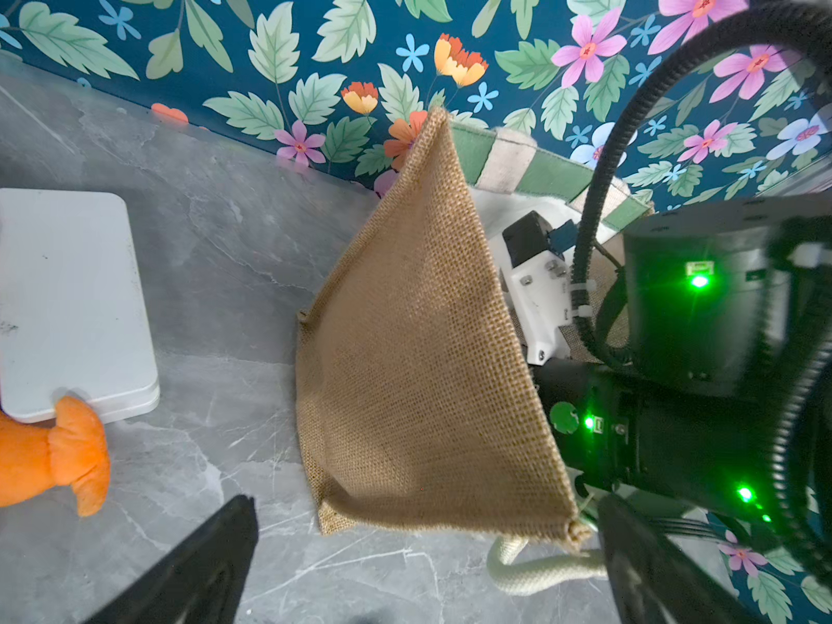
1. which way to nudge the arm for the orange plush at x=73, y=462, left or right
Left.
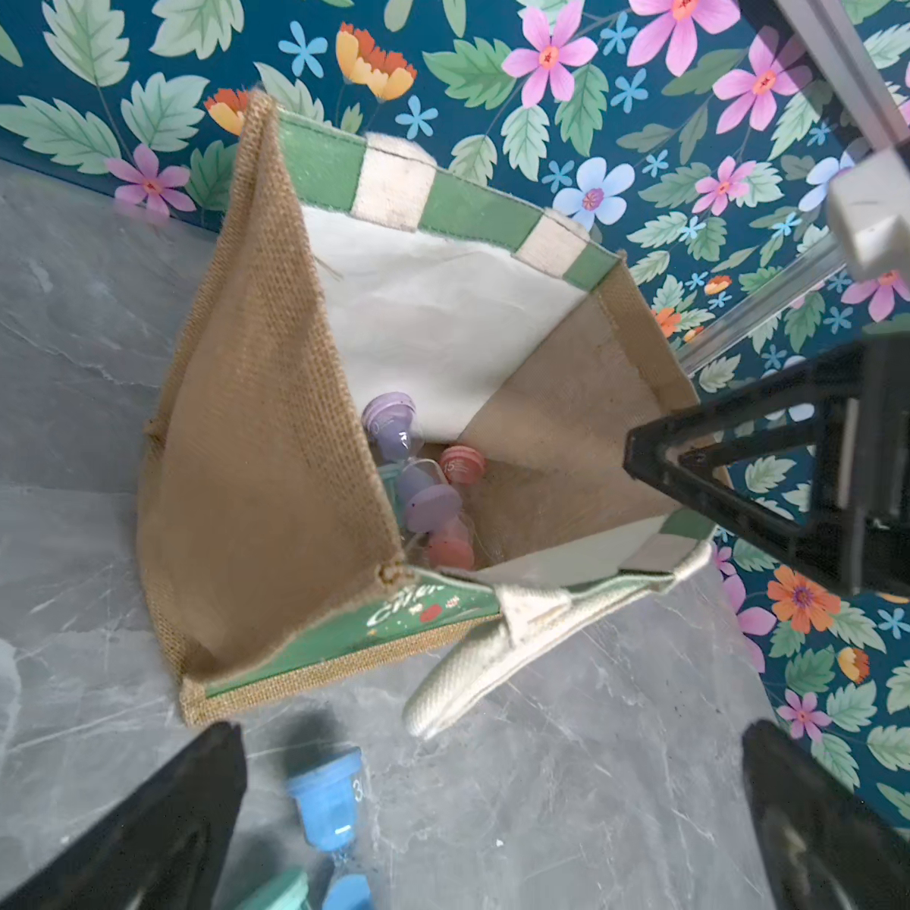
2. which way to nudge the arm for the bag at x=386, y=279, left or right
Left.
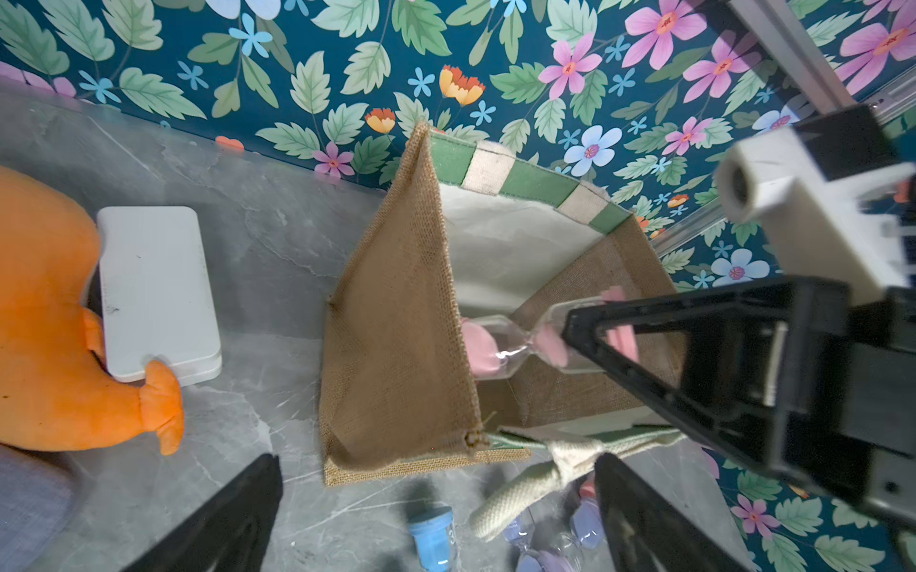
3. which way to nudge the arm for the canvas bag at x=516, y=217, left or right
Right.
